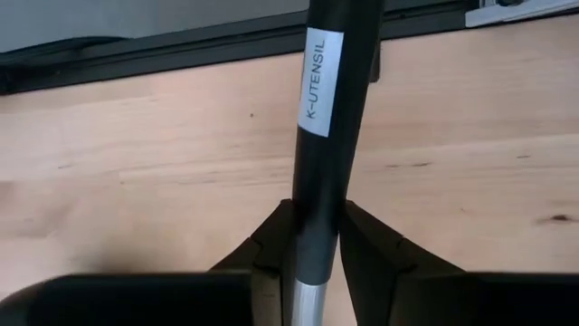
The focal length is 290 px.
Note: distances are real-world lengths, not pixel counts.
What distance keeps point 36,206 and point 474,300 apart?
0.278 meters

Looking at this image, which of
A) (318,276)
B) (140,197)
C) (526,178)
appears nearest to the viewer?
(318,276)

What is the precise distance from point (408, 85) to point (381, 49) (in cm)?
2.5

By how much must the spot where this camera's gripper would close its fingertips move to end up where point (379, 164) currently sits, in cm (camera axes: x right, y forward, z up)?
(4.2, 6.4, 2.0)

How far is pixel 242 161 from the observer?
0.185 metres

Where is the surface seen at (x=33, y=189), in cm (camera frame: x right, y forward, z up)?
(-18.8, 21.1, -1.8)

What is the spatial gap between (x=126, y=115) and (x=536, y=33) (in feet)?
0.775

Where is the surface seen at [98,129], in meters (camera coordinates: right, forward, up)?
(-0.128, 0.192, 0.024)

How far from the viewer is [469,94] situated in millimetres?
158

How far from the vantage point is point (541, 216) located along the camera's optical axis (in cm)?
16.9

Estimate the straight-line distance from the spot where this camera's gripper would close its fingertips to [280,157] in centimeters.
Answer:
7.7

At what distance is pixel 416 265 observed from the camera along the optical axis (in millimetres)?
60

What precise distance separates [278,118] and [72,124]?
0.140 m

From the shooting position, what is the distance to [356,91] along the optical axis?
3.07 inches

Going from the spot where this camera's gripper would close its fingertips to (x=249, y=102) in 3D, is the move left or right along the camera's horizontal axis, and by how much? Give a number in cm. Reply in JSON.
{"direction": "left", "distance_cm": 3.6}

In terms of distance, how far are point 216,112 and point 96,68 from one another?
8.2cm

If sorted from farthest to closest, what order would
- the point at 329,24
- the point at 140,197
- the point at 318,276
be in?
1. the point at 140,197
2. the point at 318,276
3. the point at 329,24

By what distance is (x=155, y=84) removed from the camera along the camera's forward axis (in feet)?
0.588

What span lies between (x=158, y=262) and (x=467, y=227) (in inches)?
8.27

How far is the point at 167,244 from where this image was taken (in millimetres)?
208

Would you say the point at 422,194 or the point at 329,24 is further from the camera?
the point at 422,194

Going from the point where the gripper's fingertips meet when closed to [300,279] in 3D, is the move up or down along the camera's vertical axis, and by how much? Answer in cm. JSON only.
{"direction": "down", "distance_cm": 2.2}

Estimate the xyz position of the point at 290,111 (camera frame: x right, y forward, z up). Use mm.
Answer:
(-1, 173, 32)

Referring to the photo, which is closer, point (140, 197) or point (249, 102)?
point (249, 102)

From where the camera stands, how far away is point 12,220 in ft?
0.726

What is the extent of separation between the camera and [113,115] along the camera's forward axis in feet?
0.617

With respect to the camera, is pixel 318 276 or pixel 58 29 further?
pixel 58 29
